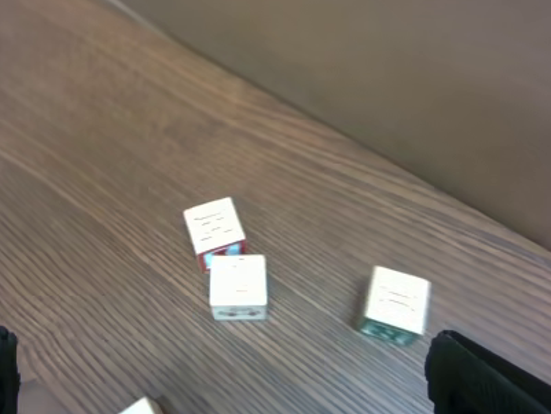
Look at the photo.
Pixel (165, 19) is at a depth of 41 cm.
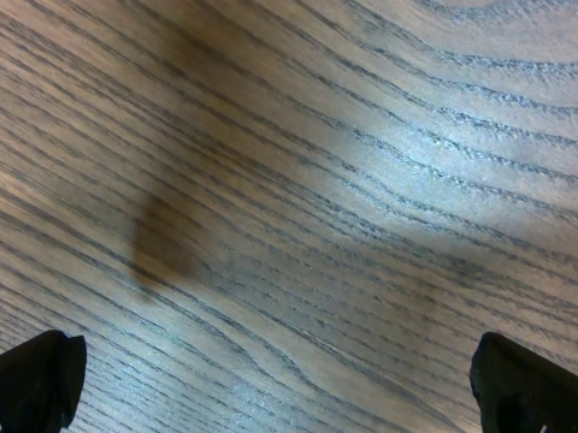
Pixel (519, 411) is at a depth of 8 cm.
